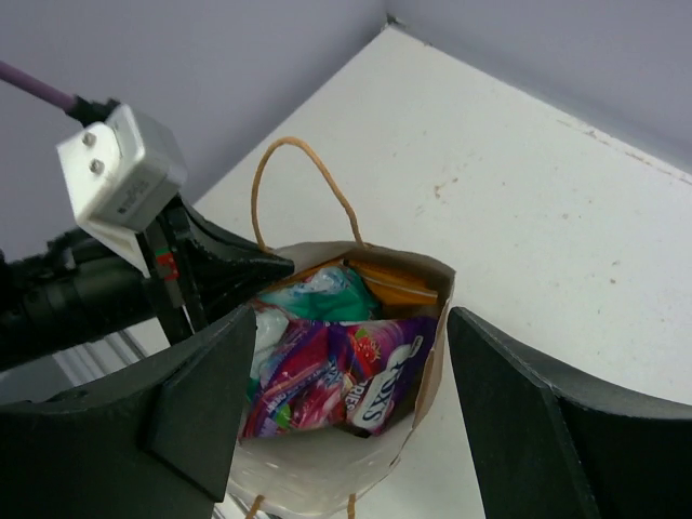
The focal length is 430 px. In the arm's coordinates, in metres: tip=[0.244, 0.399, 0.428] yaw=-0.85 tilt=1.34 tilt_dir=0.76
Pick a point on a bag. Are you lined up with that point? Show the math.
Bag: at (310, 475)
Spot straight below the gripper: (397, 414)
Gap right in the image ≈ -0.070 m
Gap up in the image ≈ -0.051 m
Image right, in the arm's axes = (cos(yaw), sin(yaw)) = (cos(-0.85), sin(-0.85)) = (0.660, -0.751)
Image up, in the arm's axes = (-sin(yaw), cos(yaw)) = (0.751, 0.660)
Move = gap right * image right + gap up * image up = -0.070 * (0.660, -0.751) + (-0.051) * (0.751, 0.660) = (-0.085, 0.019) m
New position = tip + move = (0.244, 0.399) + (-0.085, 0.019) = (0.159, 0.418) m
Distance to move = sqrt((-0.085)^2 + 0.019^2) = 0.087 m
Lined up (within 0.02 m)? 0.087 >= 0.02, so no
